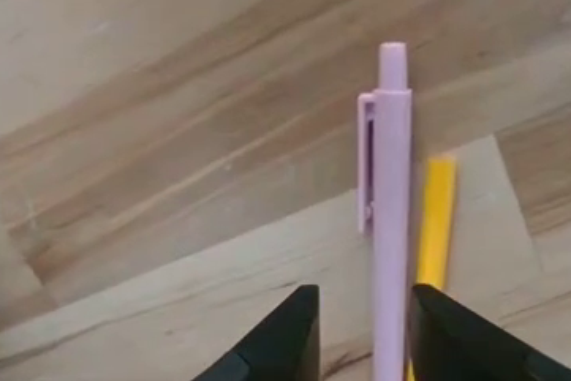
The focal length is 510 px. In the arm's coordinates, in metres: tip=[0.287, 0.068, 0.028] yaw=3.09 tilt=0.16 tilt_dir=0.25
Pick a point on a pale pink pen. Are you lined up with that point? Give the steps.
Pale pink pen: pixel (389, 250)
Going straight down, the gripper lands at: (377, 232)
Error right in the picture: about 0.004 m
Error up in the picture: about -0.005 m
Picture right, in the arm's axes = (cos(yaw), sin(yaw)) = (cos(3.09), sin(3.09)) = (-0.999, 0.052)
Picture up, in the arm's axes = (-sin(yaw), cos(yaw)) = (-0.052, -0.999)
Move = error right * picture right + error up * picture up = 0.004 * (-0.999, 0.052) + (-0.005) * (-0.052, -0.999) = (-0.004, 0.005) m
Target = tip + move = (0.287, 0.068) + (-0.004, 0.005) = (0.283, 0.073) m
Distance to move = sqrt((-0.004)^2 + 0.005^2) = 0.006 m
Lined up (within 0.02 m)? 0.006 < 0.02, so yes
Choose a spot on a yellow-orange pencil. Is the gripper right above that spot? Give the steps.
Yellow-orange pencil: pixel (435, 230)
Going straight down, the gripper lands at: (377, 232)
Error right in the picture: about 0.016 m
Error up in the picture: about 0.003 m
Picture right, in the arm's axes = (cos(yaw), sin(yaw)) = (cos(3.09), sin(3.09)) = (-0.999, 0.052)
Picture up, in the arm's axes = (-sin(yaw), cos(yaw)) = (-0.052, -0.999)
Move = error right * picture right + error up * picture up = 0.016 * (-0.999, 0.052) + 0.003 * (-0.052, -0.999) = (-0.016, -0.002) m
Target = tip + move = (0.287, 0.068) + (-0.016, -0.002) = (0.271, 0.066) m
Distance to move = sqrt((-0.016)^2 + (-0.002)^2) = 0.016 m
Lined up (within 0.02 m)? 0.016 < 0.02, so yes
